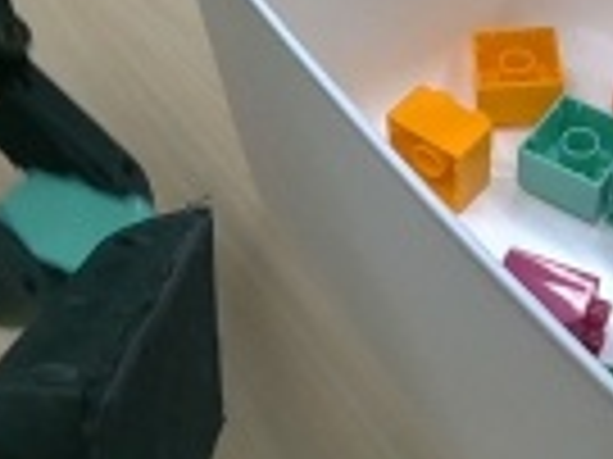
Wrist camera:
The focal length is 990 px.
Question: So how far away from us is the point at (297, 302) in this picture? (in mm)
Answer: 336 mm

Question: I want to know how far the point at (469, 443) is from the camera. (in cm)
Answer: 24.4 cm

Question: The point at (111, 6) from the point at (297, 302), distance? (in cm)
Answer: 18.2 cm

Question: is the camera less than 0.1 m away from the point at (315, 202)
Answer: Nope

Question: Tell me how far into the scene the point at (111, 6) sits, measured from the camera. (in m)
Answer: 0.443 m

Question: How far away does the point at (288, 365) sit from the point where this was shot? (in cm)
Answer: 32.2 cm

